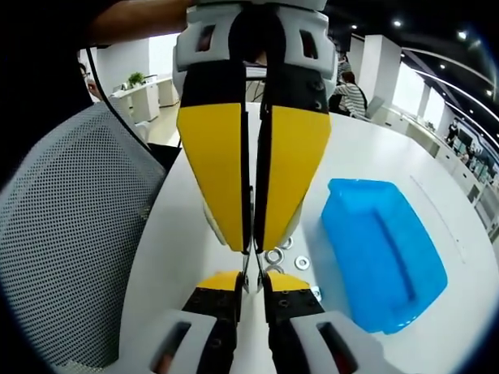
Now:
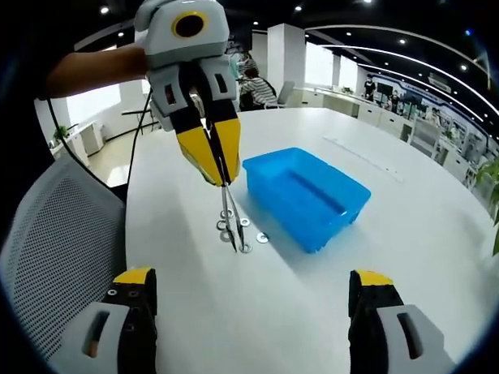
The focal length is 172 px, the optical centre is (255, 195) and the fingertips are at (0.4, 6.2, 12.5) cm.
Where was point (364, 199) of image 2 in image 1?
[440, 290]
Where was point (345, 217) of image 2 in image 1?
[415, 309]
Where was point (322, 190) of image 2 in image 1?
[400, 251]
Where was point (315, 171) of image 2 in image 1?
[403, 224]
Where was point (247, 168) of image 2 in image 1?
[331, 189]
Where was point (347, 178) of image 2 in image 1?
[433, 250]
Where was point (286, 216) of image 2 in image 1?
[355, 277]
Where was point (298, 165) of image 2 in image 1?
[388, 207]
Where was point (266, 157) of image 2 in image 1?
[356, 184]
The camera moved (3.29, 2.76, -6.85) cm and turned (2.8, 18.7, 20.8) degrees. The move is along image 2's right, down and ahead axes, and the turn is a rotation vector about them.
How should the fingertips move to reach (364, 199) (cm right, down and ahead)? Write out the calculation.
Match in image 1: (440, 290)
Lens distortion: too large to triangulate
Depth ≈ 19.3 cm
Right of the camera ≈ 14.3 cm
Down from the camera ≈ 0.6 cm
Offset = (right, down, depth) - fingertips = (14.3, 0.6, 19.3) - (0.4, 6.2, 12.5) = (13.9, -5.6, 6.8) cm
Is that point where the fingertips would close? no
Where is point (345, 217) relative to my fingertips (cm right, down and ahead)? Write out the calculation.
Match in image 1: (415, 309)
Lens distortion: too large to triangulate
Depth ≈ 17.1 cm
Right of the camera ≈ 10.0 cm
Down from the camera ≈ 2.5 cm
Offset = (right, down, depth) - fingertips = (10.0, 2.5, 17.1) - (0.4, 6.2, 12.5) = (9.6, -3.7, 4.6) cm
Is that point where the fingertips would close? no
